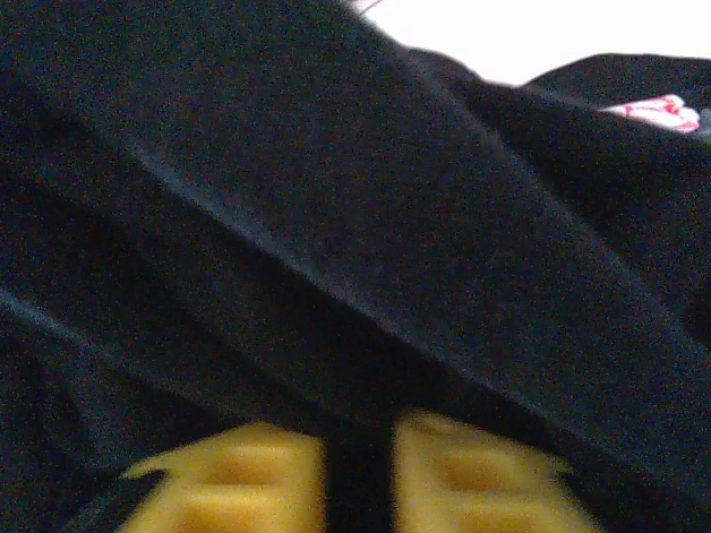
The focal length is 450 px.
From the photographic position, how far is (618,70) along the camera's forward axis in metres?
0.265

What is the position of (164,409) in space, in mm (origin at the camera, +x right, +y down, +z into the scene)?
(-36, 27, 83)

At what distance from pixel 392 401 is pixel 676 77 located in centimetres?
27.3

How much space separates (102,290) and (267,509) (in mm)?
41

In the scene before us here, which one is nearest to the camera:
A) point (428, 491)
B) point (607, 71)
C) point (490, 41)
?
point (428, 491)

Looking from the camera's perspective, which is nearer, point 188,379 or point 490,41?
point 188,379

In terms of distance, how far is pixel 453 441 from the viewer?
2.87 inches

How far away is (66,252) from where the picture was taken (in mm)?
67

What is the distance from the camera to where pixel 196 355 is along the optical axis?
0.069 m

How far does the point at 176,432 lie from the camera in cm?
8.5

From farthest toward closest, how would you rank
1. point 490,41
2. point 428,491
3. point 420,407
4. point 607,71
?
1. point 490,41
2. point 607,71
3. point 420,407
4. point 428,491

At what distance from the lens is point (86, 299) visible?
0.067m

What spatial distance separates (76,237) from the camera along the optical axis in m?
0.069

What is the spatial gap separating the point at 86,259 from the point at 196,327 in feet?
0.065

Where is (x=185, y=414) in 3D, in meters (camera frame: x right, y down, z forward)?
(-0.032, 0.028, 0.084)

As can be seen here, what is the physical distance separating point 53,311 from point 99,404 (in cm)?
2.6

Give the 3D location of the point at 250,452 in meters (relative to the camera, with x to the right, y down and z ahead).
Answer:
(-0.017, 0.030, 0.072)

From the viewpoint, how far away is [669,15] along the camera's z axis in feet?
0.917

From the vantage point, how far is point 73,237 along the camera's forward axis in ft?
0.225

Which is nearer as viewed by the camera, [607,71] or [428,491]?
[428,491]

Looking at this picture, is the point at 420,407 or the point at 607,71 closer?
the point at 420,407

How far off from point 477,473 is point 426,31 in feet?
1.176
